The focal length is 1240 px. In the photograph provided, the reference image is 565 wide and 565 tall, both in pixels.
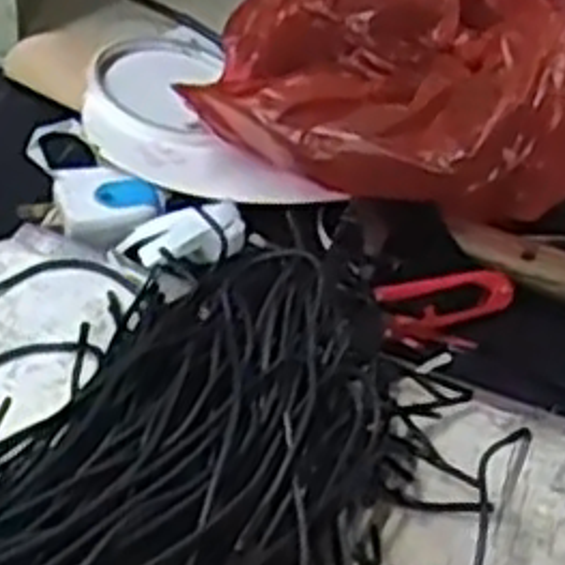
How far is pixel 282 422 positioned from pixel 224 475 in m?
0.027

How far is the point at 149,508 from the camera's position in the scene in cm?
36.8

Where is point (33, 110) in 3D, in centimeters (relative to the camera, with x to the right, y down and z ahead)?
(-12.4, -8.6, 62.2)

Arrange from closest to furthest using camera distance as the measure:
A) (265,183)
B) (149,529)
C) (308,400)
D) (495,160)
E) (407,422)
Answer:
(149,529), (308,400), (407,422), (495,160), (265,183)

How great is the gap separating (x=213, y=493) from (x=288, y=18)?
0.329 m

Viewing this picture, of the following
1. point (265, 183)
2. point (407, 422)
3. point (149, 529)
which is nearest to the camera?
point (149, 529)

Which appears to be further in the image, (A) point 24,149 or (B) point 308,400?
(A) point 24,149

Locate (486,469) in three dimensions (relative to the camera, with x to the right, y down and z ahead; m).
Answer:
(0.071, 0.065, 0.429)

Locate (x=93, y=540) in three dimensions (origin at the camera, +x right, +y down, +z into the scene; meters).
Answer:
(-0.053, 0.072, 0.355)

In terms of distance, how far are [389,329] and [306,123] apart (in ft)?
0.303

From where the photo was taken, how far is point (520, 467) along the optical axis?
1.415 feet

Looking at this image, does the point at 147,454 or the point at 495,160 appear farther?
the point at 495,160

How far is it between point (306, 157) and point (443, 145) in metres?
0.058

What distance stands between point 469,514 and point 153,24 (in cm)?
36.5

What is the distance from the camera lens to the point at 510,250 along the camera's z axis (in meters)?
0.531

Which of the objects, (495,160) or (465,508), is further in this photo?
(495,160)

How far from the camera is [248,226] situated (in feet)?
1.796

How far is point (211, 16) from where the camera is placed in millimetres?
707

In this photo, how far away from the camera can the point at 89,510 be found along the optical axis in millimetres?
363

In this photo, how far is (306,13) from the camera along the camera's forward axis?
63.1 centimetres

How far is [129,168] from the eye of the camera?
0.571m

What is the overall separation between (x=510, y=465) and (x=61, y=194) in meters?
0.235

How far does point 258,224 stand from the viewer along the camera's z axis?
1.830 ft
